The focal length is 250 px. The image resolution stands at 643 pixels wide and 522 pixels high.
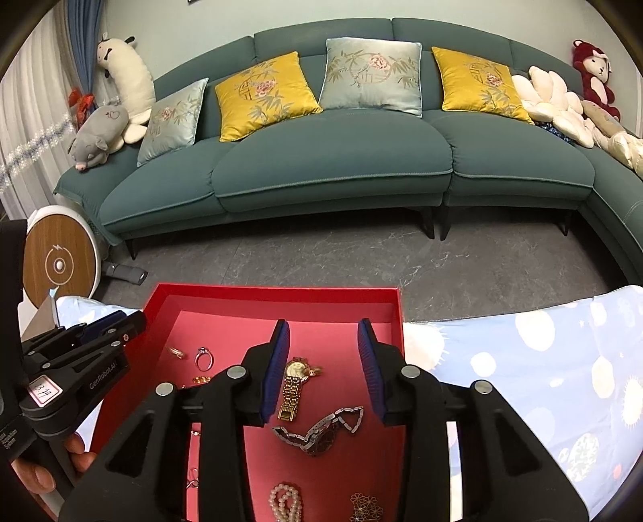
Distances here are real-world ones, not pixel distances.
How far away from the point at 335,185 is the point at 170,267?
0.808 meters

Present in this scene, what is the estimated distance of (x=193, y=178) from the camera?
0.680 meters

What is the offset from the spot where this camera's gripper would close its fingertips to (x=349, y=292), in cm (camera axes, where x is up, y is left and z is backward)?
(1.2, -2.0, -5.5)

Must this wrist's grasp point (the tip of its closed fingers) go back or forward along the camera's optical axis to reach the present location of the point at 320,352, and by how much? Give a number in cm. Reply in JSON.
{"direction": "forward", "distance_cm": 6.9}

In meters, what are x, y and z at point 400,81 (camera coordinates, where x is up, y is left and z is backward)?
(0.676, -0.297, -0.719)

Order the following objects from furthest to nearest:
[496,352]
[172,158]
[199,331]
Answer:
[172,158], [199,331], [496,352]

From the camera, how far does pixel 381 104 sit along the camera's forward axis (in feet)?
2.560

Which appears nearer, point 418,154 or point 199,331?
point 199,331

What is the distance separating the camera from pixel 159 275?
92.2cm

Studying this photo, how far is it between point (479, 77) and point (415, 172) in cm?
65.5

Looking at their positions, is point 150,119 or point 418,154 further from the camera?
point 150,119

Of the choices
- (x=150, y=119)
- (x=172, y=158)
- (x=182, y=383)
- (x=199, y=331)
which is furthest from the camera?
(x=150, y=119)

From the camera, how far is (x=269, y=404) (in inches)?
2.85

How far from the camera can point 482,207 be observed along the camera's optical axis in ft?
2.944

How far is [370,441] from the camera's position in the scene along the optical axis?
0.454 ft

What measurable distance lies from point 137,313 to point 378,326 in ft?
0.668

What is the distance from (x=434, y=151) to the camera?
0.562 meters

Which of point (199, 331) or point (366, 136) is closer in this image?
point (199, 331)

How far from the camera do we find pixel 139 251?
1104 millimetres

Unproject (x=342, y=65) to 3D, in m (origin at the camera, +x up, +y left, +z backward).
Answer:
(0.780, -0.082, -0.762)

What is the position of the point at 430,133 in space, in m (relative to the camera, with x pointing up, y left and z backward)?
(0.362, -0.311, -0.591)

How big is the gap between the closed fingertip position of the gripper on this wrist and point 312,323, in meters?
0.092

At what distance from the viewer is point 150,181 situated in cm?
73.6

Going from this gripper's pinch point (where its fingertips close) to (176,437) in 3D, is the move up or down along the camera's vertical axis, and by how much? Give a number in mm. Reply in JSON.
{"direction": "down", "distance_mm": 17}

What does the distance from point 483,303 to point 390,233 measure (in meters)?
0.414

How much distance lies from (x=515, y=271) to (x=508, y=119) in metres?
0.582

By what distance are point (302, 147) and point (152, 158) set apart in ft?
2.766
